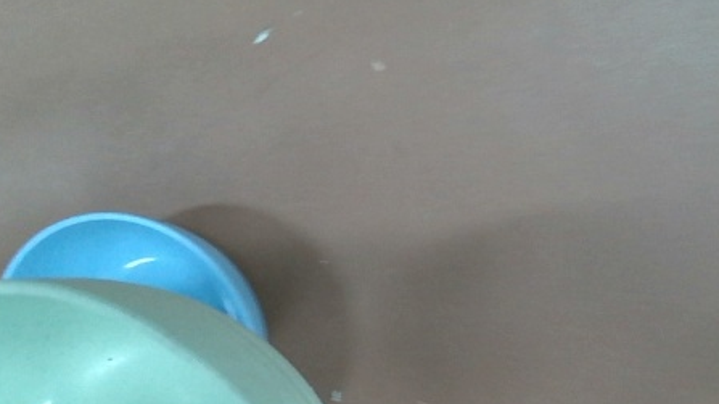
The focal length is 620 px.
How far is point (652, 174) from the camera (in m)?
0.28
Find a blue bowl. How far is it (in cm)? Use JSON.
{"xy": [98, 245], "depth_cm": 27.8}
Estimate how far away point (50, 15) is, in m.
0.30
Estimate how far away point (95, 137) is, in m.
0.31
